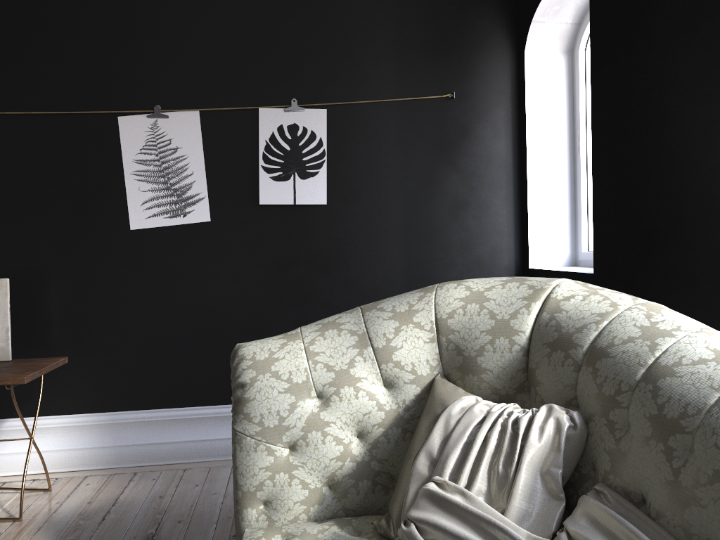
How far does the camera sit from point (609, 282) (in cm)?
287

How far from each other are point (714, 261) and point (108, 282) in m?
3.10

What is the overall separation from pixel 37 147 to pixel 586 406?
3333mm

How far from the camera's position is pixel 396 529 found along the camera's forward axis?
166 cm

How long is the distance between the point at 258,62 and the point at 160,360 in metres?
1.86

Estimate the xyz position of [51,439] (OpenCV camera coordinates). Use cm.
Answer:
(-181, 92, 366)

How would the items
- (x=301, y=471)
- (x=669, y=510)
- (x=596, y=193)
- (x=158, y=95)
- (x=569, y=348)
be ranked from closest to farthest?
(x=669, y=510) → (x=569, y=348) → (x=301, y=471) → (x=596, y=193) → (x=158, y=95)

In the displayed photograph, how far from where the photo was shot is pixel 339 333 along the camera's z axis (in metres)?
2.06

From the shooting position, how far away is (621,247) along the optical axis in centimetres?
275

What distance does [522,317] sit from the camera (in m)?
1.84

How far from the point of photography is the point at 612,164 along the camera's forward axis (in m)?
2.81

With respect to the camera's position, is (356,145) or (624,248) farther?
(356,145)

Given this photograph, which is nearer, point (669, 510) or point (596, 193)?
point (669, 510)

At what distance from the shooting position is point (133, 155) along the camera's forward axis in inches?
143

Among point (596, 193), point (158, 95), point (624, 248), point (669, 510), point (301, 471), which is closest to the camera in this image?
point (669, 510)

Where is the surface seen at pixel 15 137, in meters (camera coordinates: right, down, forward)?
(-1.97, -0.83, 3.57)

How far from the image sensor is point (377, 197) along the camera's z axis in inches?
150

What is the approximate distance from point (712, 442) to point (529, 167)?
9.28 ft

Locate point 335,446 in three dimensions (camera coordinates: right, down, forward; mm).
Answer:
(-75, 511, 1936)

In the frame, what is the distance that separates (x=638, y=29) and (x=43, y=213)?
3217mm

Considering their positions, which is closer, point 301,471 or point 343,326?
point 301,471

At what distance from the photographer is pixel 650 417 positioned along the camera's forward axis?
1363mm

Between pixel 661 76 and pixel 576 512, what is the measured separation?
180 centimetres
